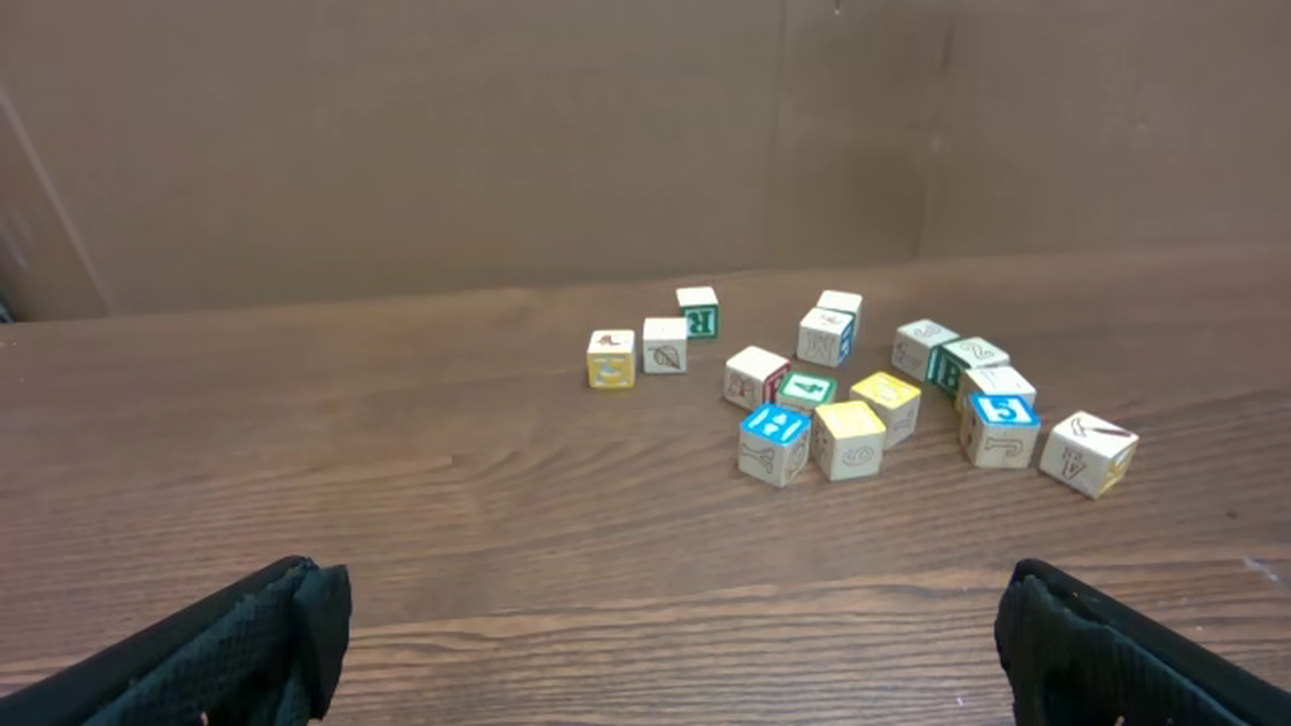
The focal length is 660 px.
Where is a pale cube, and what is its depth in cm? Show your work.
Location: (850, 434)
Edge pixels: (848, 402), (848, 478)
Span in the image = 478 - 402 = 76 px
Actual span ≈ 4.3 cm
Depth = focal length × actual span / span in the image = 660 × 4.3 / 76 = 37.3 cm
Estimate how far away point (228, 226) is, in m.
0.61
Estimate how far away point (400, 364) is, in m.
0.50
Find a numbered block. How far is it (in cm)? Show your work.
Location: (884, 392)
Edge pixels: (873, 375), (910, 433)
Span in the image = √((910 - 873)² + (433 - 375)²) = 69 px
Actual span ≈ 4.0 cm
Depth = focal length × actual span / span in the image = 660 × 4.0 / 69 = 38.3 cm
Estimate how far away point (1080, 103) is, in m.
0.58
